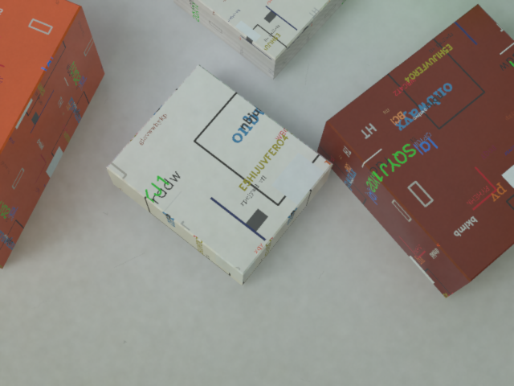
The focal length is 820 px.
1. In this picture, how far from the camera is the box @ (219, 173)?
16.3 in.
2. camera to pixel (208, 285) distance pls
16.8 in.
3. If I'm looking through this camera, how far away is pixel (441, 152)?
15.8 in.
